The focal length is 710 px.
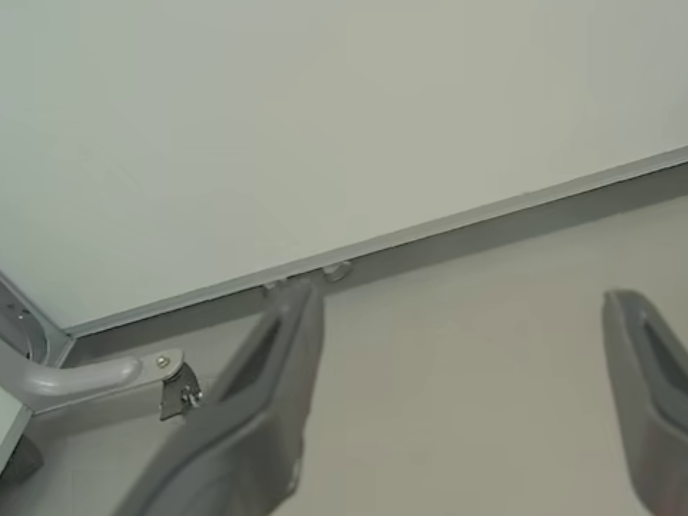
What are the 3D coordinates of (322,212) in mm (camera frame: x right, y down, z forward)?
(-23, -53, 824)

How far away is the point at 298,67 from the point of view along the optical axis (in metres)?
0.71

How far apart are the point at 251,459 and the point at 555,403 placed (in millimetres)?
611

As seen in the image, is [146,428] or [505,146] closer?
[505,146]

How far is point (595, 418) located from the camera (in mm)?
614

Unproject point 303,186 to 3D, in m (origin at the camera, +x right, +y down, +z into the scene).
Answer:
(-0.043, -0.080, 0.803)

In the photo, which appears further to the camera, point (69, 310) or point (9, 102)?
point (69, 310)

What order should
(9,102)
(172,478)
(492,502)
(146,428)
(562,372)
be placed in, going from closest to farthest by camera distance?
(172,478), (492,502), (562,372), (9,102), (146,428)

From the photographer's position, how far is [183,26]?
0.70 m

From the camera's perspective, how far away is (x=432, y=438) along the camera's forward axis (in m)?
0.69

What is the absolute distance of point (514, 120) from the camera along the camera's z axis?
713mm

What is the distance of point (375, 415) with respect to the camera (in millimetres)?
742

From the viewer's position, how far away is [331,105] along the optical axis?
0.73 meters

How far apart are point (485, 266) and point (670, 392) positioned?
0.76 metres

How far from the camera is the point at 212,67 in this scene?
724mm

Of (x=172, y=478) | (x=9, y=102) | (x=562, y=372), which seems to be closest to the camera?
(x=172, y=478)

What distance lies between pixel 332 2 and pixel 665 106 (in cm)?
34.7

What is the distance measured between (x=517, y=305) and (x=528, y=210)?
0.16 metres

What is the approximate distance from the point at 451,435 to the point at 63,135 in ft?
1.71

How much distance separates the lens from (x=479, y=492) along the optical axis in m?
0.62

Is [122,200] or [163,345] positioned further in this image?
[163,345]

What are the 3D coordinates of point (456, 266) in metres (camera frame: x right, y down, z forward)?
(0.140, 0.011, 0.858)

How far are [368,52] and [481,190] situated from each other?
0.659ft
